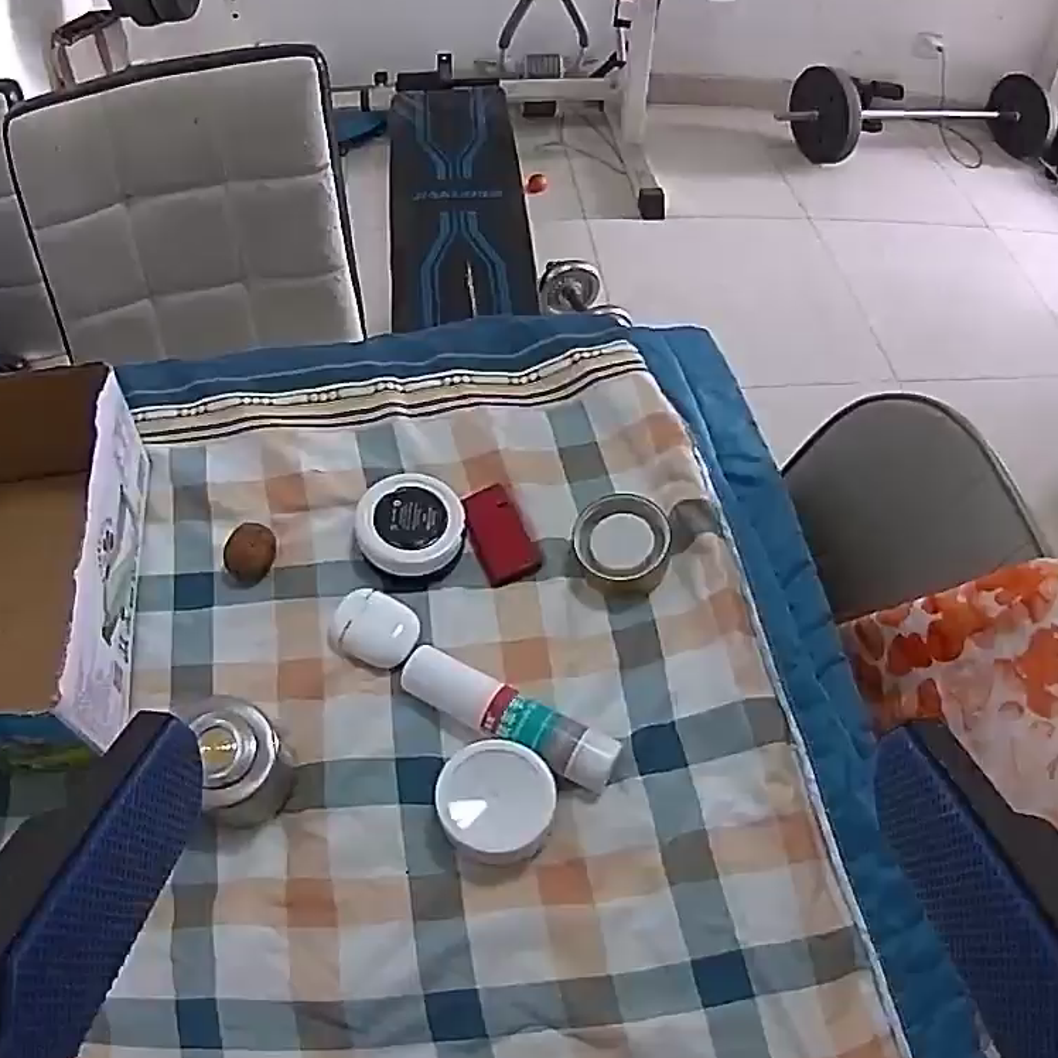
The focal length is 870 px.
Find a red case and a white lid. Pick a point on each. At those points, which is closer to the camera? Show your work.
Red case: pixel (502, 533), depth ≈ 64.7 cm
White lid: pixel (495, 799), depth ≈ 50.9 cm
Comparison: 50.9 < 64.7
Answer: white lid
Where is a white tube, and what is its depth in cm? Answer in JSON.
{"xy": [514, 714], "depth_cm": 54.9}
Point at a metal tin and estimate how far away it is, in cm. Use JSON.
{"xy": [238, 764], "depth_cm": 49.8}
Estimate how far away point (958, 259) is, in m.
2.171
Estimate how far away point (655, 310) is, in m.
1.946
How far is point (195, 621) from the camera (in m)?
0.605
